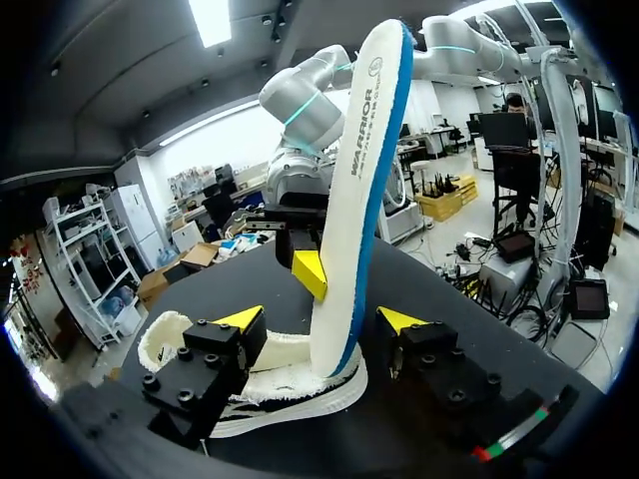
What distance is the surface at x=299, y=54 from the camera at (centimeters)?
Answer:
Approx. 334.8 cm
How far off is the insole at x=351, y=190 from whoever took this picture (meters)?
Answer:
Approx. 0.110 m
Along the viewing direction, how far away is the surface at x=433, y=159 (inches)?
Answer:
Approx. 194.3 in
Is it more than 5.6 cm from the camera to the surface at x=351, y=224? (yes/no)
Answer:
Yes
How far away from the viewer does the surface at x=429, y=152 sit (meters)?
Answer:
Approx. 5.173 m
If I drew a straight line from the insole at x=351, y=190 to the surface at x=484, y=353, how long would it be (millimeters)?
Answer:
Approx. 220 mm
